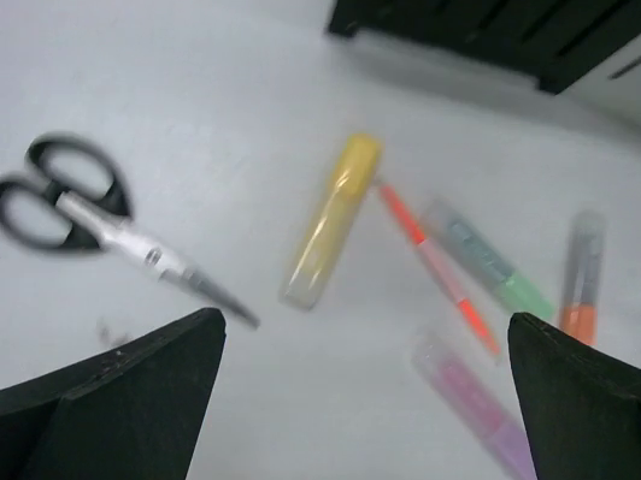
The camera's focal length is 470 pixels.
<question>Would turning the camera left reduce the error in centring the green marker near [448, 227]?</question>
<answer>no</answer>
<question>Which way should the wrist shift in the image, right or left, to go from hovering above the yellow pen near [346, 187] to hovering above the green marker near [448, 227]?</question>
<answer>right</answer>
